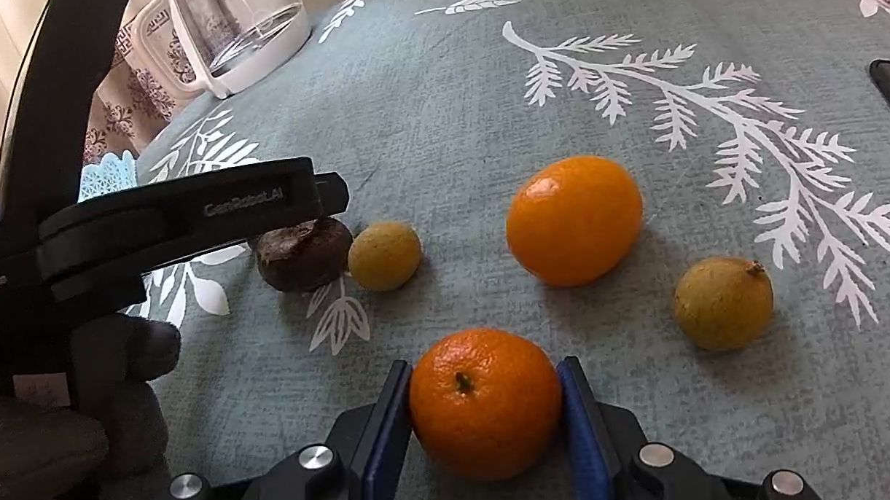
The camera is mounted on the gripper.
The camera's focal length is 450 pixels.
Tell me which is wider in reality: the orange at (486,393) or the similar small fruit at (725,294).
the orange
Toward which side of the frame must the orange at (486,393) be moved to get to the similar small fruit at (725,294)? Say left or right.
right
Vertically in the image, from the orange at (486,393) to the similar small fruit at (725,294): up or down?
up
